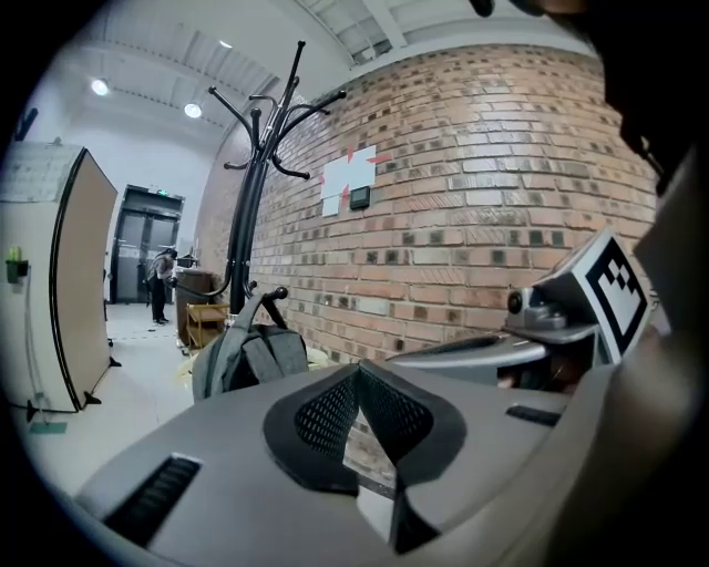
| proximity winner the spot at pixel (266, 182) vs the spot at pixel (340, 295) | spot at pixel (340, 295) |
| depth of the spot at pixel (309, 223) (mm) | 789 |
| camera distance difference the spot at pixel (306, 153) vs the spot at pixel (238, 217) (mm) | 556 |
